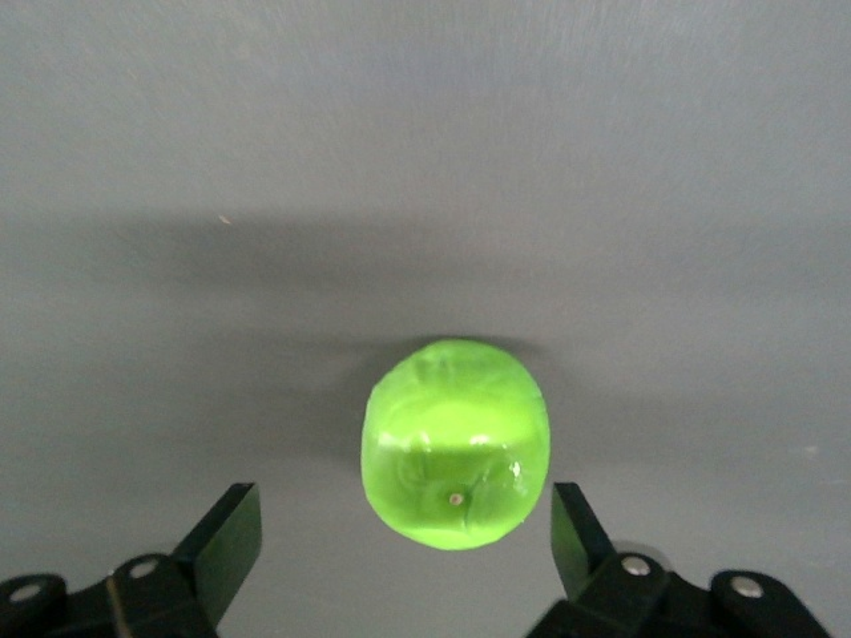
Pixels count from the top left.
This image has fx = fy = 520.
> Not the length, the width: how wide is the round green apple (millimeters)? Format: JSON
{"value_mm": 69}
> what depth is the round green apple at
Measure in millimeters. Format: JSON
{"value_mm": 177}
